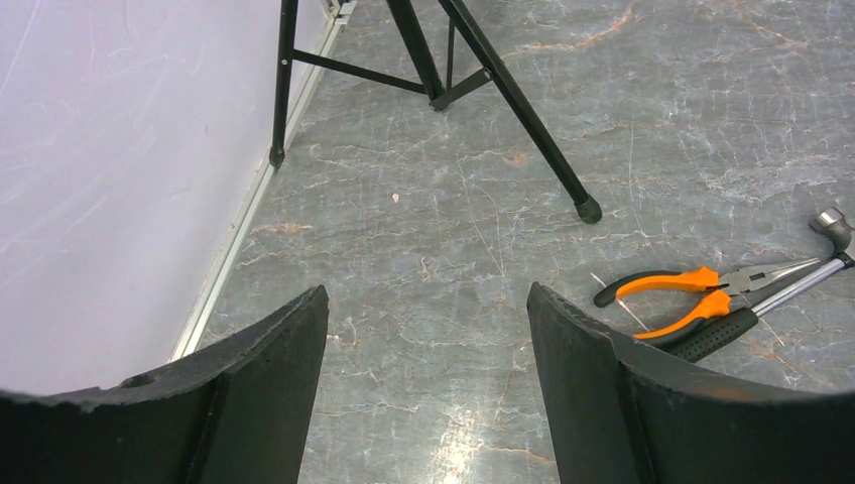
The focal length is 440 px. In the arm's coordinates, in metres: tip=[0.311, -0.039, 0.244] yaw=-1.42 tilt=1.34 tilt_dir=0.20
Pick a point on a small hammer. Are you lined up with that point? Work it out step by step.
Small hammer: pixel (808, 281)
Going straight down, the gripper lands at: (488, 388)
Offset right in the picture ≈ 0.248 m
Offset up in the picture ≈ 0.068 m
Picture right, in the arm's axes = (cos(yaw), sin(yaw)) = (cos(-1.42), sin(-1.42)) = (0.150, -0.989)
Picture up, in the arm's axes = (-sin(yaw), cos(yaw)) = (0.989, 0.150)
Move = offset right × picture right + offset up × picture up = 0.248 × (0.150, -0.989) + 0.068 × (0.989, 0.150) = (0.104, -0.235) m
Goal = tip + move = (0.311, -0.039) + (0.104, -0.235) = (0.415, -0.274) m
Length of the move = √(0.104² + (-0.235)²) = 0.257 m
Lined up (within 0.02 m)? 0.257 ≥ 0.02, so no
